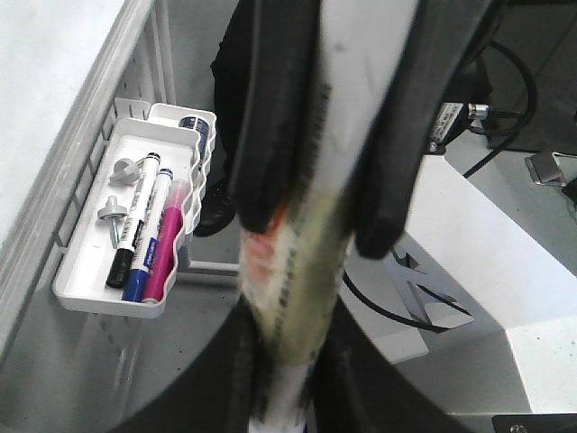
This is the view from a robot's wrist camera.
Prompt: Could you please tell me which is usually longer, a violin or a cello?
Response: A cello

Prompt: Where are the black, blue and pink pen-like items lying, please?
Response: In a white tray

Prompt: what is distance of the spot near (302,271) to the camera
I need it in m. Leave out the unit.
Response: 0.084

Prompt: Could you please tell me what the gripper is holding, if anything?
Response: A blurry white and reddish-brown object

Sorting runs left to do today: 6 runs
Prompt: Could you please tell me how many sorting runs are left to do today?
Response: There are 6 sorting runs left to do today.

Prompt: For this image, determine the depth of the white tray near (99,290). I need it in m. Leave out the unit.
Response: 0.366

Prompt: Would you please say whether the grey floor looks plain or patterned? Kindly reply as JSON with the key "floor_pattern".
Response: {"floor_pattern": "plain"}

Prompt: Which is closer to the camera if you compare point (254,367) and point (521,336)?
Response: point (254,367)

Prompt: Work out how far the spot near (302,271) is from the white tray near (99,290). I need it in m. Leave out the unit.
Response: 0.329

